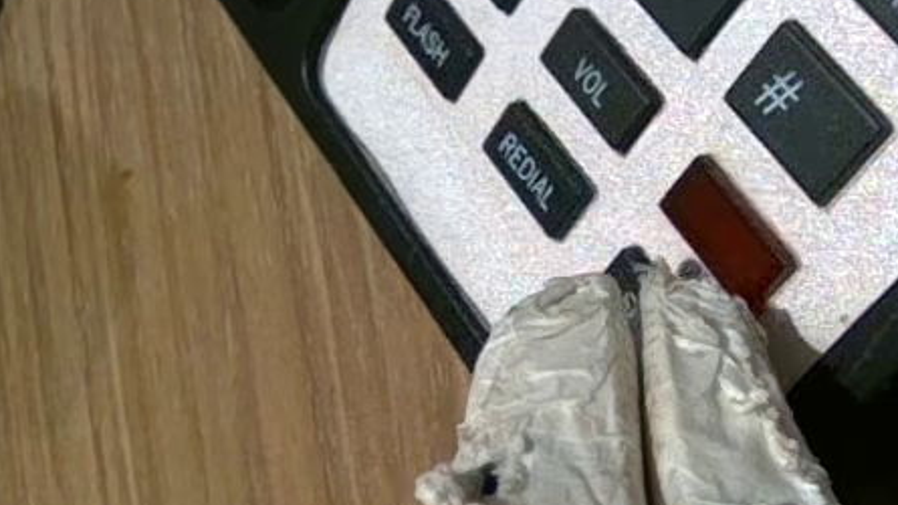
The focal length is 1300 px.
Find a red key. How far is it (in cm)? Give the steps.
Pixel: (727, 231)
Opposite edges: (680, 177), (776, 292)
Span in the image = √((776 − 680)² + (292 − 177)²) = 150 px
Actual span ≈ 1.6 cm
Depth = focal length × actual span ÷ span in the image = 1300 × 1.6 ÷ 150 = 13.9 cm
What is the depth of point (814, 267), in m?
0.12
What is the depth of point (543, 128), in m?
0.15
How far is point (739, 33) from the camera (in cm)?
12.8
